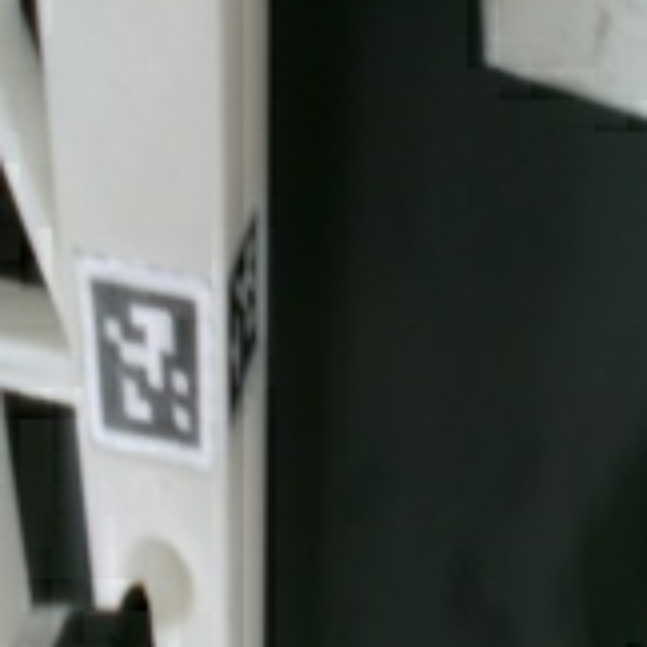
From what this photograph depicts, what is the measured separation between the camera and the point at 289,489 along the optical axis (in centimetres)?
16.8

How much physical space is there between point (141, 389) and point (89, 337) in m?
0.011

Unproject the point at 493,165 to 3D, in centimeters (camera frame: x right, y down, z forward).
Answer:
(3.6, -1.9, 13.2)

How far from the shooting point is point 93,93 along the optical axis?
11.0 centimetres

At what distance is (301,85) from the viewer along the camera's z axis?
135mm

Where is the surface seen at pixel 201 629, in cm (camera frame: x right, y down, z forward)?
(-2.7, 3.8, 14.3)

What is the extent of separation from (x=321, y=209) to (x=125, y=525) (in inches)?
2.22

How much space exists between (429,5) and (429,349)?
0.151 ft

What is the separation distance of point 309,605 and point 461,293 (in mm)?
70

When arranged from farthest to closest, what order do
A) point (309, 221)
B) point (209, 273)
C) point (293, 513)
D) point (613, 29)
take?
point (293, 513), point (309, 221), point (209, 273), point (613, 29)

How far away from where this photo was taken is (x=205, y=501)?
133mm

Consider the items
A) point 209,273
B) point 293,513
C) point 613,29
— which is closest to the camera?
point 613,29

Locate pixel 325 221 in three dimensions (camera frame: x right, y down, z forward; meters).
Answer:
(0.000, -0.013, 0.143)

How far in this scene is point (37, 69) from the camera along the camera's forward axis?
0.131 meters

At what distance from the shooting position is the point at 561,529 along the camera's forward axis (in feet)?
0.515

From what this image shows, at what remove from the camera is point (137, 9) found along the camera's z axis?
10.4cm

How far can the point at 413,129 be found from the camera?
133mm

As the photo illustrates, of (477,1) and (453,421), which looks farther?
(453,421)

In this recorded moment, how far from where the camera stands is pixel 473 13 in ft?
0.405

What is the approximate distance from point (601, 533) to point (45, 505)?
0.149 m

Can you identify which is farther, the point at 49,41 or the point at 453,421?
the point at 453,421

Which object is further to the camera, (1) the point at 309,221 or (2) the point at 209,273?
(1) the point at 309,221

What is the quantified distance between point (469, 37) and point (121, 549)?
95mm
